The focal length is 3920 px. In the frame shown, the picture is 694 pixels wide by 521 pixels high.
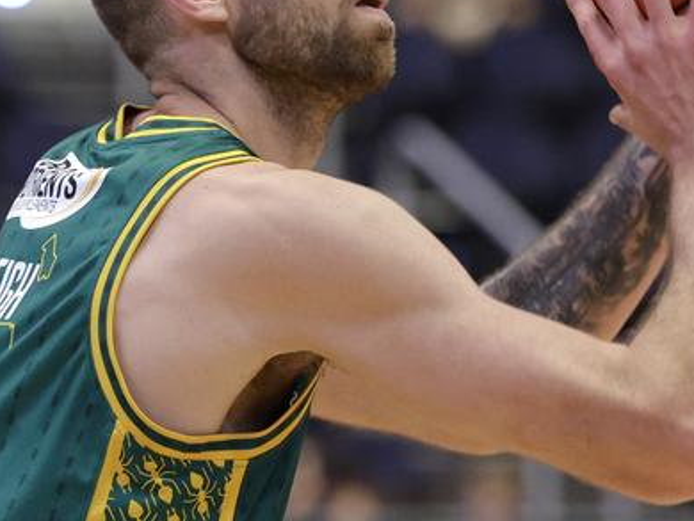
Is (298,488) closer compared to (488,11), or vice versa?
(298,488)

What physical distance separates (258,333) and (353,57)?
0.68 m

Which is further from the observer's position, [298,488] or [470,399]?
[298,488]

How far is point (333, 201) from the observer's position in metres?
5.10

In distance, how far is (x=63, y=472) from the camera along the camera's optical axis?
5.06m

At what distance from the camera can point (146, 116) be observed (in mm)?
5716

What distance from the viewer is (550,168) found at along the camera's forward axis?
56.8 feet

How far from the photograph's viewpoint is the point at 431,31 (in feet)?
58.7

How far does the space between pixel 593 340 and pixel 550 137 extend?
12.8 m

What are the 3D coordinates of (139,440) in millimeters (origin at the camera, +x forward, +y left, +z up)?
(5063, 268, -232)

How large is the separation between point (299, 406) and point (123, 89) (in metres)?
12.1

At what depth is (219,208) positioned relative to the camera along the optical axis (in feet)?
16.8

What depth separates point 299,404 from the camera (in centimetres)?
534

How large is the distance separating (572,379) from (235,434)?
18.8 inches

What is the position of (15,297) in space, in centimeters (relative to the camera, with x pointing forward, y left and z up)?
(539, 46, -5)

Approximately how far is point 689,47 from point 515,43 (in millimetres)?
12304

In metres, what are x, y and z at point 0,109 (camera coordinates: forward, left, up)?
(17.89, 1.58, 0.69)

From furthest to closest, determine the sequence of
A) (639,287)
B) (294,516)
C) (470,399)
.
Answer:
(294,516)
(639,287)
(470,399)

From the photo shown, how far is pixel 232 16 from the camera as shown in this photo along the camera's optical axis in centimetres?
571

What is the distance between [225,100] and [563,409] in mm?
958

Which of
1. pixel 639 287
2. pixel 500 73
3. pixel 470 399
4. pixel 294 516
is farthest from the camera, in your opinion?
pixel 500 73

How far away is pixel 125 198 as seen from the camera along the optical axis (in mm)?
5290
